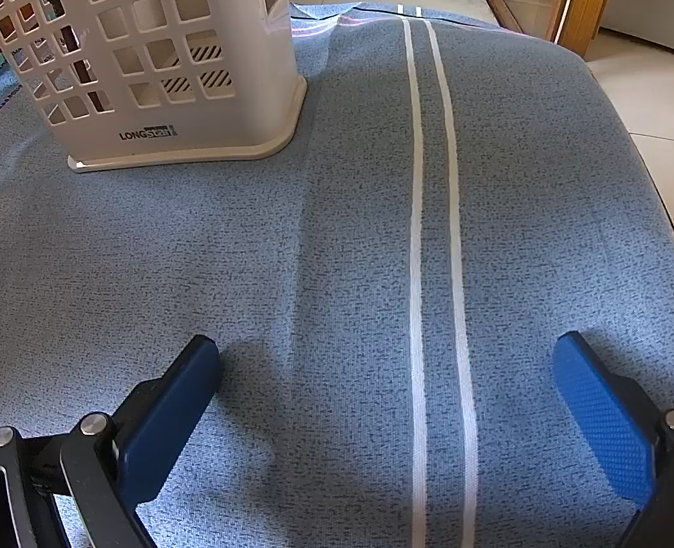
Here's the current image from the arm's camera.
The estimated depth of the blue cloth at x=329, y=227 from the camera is 13 cm.
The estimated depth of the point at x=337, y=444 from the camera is 10 cm.
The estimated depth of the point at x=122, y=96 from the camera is 14 cm.
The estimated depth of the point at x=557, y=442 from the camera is 9 cm.
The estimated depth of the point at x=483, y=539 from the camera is 8 cm.
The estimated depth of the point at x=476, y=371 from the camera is 10 cm.
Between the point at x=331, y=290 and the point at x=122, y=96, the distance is 12 cm.
